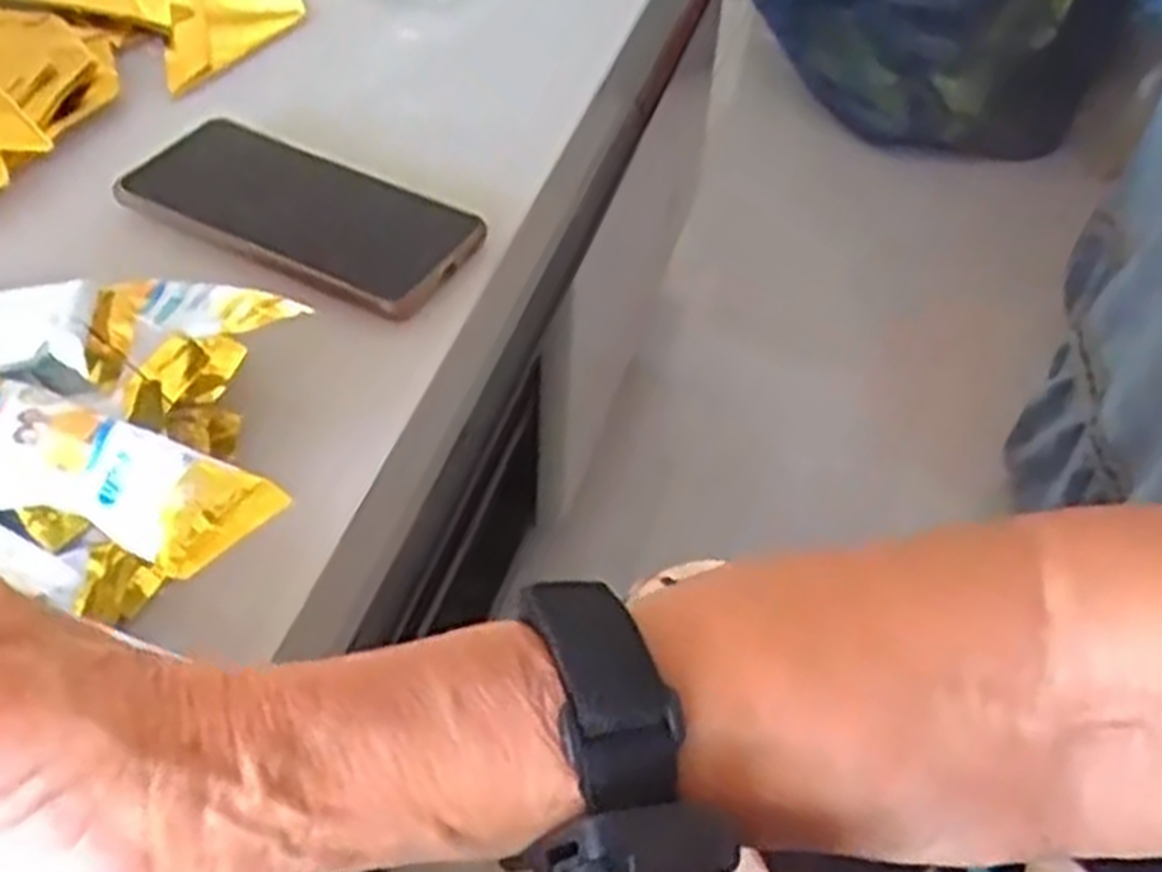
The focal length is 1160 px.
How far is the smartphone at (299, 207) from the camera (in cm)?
54.1
